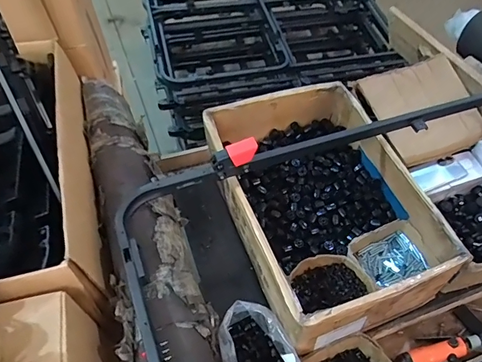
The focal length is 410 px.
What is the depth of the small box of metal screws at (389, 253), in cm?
85.0
